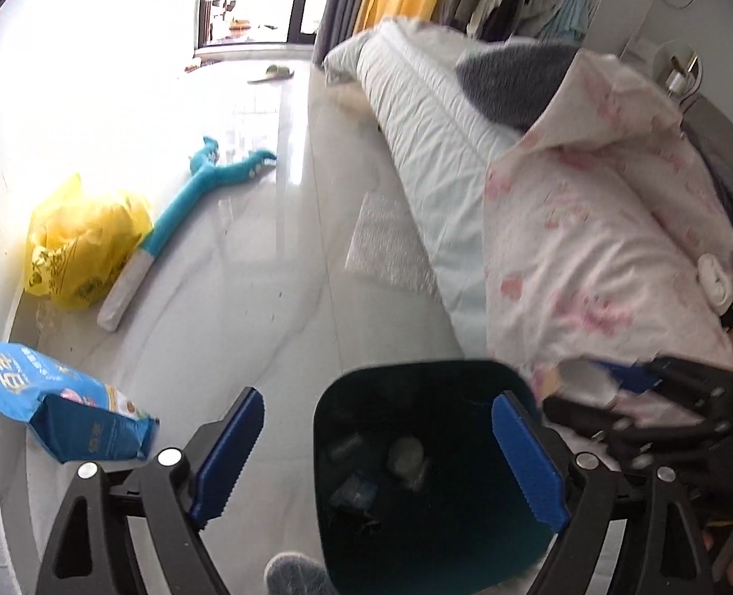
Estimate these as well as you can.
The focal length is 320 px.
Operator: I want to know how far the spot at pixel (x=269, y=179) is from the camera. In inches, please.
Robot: 31.8 inches, roughly.
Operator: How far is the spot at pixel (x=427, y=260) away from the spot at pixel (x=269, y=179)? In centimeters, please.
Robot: Approximately 47.4 centimeters.
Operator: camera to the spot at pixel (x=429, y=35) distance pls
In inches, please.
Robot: About 23.0 inches from the camera.
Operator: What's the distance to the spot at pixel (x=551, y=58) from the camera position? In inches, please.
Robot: Estimated at 8.8 inches.
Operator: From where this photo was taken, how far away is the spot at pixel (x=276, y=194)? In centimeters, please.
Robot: 77.8 centimeters or so.
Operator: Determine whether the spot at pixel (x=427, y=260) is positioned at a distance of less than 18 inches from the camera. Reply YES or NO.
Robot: NO.
